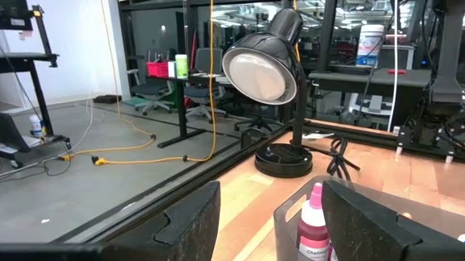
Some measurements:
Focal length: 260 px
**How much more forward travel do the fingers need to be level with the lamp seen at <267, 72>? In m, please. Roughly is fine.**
0.30 m

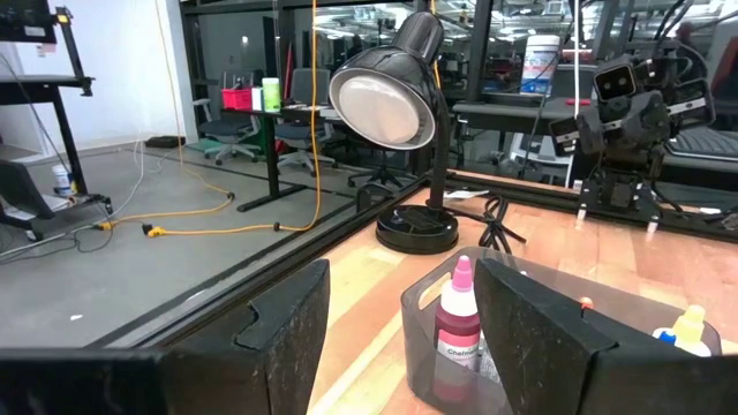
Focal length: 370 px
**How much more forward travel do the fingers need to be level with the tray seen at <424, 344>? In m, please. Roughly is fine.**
0.12 m

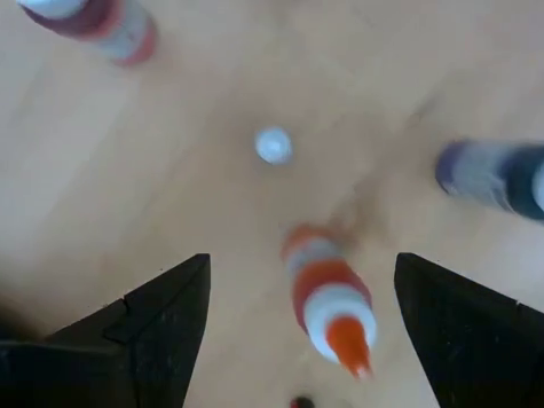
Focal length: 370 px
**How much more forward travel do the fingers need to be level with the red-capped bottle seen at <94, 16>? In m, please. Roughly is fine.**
0.06 m

